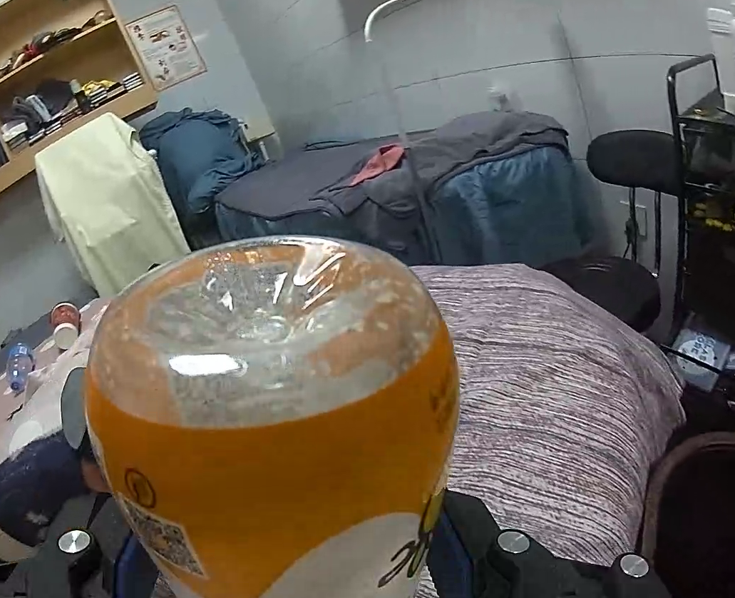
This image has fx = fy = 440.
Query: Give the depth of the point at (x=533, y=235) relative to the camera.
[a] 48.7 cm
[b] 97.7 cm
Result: b
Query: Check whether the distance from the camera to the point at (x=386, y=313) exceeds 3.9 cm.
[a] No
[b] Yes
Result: b
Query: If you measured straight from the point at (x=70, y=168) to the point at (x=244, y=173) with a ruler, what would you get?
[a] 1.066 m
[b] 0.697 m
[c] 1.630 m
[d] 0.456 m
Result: a
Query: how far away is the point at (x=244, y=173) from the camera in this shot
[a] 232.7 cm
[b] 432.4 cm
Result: a
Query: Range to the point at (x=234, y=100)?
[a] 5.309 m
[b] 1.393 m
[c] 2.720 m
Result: c
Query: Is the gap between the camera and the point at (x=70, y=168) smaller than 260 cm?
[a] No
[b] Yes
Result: b
